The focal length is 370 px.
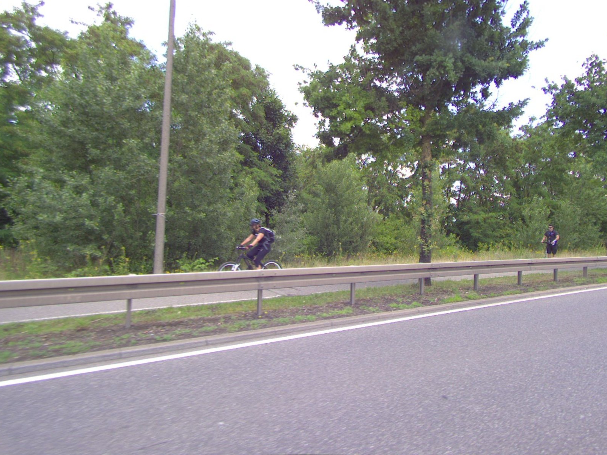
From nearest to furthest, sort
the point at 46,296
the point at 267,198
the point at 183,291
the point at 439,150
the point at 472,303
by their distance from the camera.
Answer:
1. the point at 46,296
2. the point at 183,291
3. the point at 472,303
4. the point at 439,150
5. the point at 267,198

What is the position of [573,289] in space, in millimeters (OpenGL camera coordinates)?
(7123, -1577, -9741)

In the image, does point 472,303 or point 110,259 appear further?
point 110,259

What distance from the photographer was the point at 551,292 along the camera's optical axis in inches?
361

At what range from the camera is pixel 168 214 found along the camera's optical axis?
10.6 meters

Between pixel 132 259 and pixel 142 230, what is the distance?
3.28 feet

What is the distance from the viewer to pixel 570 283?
10449 mm

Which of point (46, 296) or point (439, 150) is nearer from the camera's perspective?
point (46, 296)

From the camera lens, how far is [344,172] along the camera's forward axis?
17.2 m

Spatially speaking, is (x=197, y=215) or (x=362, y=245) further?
(x=362, y=245)

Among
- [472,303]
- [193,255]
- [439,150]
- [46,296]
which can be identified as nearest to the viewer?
[46,296]

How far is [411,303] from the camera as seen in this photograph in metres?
7.29

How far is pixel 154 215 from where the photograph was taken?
10.7 metres

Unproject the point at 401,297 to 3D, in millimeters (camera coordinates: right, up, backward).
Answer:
(2017, -1399, -7684)

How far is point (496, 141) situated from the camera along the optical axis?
8.97 metres

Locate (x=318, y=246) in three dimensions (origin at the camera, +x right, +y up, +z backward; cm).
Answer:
(76, -92, -1877)

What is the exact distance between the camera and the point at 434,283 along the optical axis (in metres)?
9.54

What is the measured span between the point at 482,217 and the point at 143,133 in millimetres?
24216

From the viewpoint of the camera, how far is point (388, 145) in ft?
34.0

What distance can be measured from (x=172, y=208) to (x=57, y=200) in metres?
3.29

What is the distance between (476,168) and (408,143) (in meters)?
30.2

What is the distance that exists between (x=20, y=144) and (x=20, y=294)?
555 inches

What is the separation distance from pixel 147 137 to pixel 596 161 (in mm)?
15759
